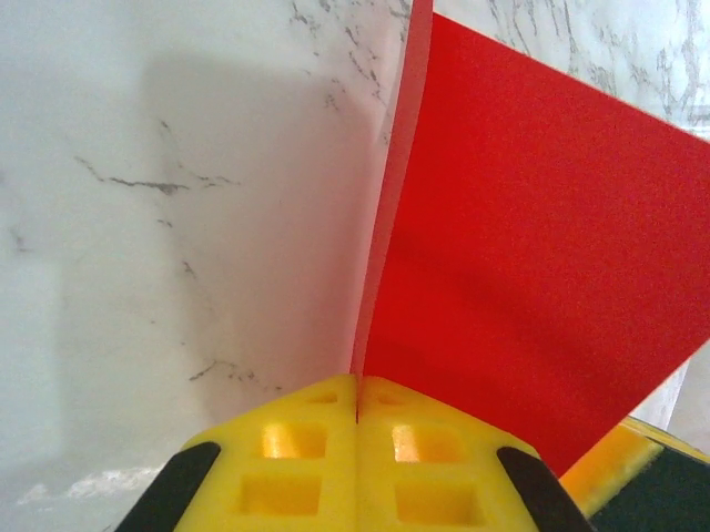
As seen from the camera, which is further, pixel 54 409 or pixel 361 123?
pixel 361 123

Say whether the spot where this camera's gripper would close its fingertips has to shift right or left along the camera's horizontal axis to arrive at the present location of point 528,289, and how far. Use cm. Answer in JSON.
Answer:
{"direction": "right", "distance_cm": 4.0}

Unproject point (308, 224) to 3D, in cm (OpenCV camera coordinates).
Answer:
(-1.0, -0.9, 10.1)

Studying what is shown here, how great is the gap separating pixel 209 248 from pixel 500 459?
0.063 m

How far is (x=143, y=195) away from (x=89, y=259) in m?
0.014

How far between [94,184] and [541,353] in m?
0.103

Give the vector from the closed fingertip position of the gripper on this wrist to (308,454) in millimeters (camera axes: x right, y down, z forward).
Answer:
(-8, 2, -24)

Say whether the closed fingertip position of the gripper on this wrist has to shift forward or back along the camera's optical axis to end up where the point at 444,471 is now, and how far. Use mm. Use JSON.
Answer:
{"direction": "back", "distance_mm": 38}

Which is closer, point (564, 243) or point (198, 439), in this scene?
point (198, 439)

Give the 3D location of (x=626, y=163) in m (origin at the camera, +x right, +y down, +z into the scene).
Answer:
(0.057, -0.021, 0.089)

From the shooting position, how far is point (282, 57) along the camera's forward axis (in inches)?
3.42

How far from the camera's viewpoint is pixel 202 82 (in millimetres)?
78

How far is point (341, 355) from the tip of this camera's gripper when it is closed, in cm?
2.3

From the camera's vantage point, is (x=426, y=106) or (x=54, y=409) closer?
(x=54, y=409)

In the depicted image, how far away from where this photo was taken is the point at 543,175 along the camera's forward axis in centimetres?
9.3

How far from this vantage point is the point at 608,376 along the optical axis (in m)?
0.107

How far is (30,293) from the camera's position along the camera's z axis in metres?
0.068

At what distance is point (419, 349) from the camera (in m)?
0.112

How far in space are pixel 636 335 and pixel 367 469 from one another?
79 mm

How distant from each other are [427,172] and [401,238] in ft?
0.054

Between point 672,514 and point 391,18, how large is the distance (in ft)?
0.489

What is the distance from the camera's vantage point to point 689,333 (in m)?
0.099

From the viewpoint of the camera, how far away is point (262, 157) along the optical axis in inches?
3.51

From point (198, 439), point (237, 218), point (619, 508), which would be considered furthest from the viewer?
point (619, 508)

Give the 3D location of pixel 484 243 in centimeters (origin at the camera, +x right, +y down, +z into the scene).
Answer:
(3.0, -0.5, 10.0)

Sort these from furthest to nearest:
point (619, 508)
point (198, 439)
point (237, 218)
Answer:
point (619, 508), point (237, 218), point (198, 439)

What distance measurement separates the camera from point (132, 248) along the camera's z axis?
0.250 ft
